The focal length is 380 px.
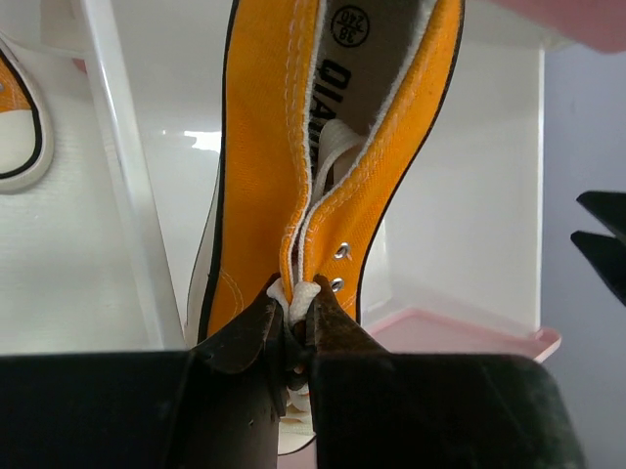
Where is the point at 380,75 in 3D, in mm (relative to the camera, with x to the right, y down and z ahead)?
(20, -51, 117)

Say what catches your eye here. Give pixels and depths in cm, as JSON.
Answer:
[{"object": "drawer", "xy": [73, 234], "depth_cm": 32.8}]

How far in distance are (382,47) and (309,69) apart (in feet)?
0.076

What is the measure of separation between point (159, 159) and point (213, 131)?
6.4 centimetres

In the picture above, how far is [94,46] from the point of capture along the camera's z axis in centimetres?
12.2

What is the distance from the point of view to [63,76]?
0.317 meters

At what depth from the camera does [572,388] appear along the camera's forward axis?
2.270 feet

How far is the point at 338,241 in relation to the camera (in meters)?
0.129

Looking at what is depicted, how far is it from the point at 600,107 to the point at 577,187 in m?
0.140

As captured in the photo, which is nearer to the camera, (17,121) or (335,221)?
(335,221)

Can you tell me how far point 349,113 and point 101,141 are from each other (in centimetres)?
29.5

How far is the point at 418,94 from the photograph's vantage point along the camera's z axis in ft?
0.347

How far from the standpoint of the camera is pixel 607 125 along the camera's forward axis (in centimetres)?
65.5

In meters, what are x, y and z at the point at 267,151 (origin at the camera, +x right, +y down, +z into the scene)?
(-0.017, -0.031, 0.133)

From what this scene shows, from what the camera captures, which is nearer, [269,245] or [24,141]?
[269,245]

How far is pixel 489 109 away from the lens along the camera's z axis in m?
0.308

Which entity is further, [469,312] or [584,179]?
[584,179]

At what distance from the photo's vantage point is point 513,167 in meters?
0.304
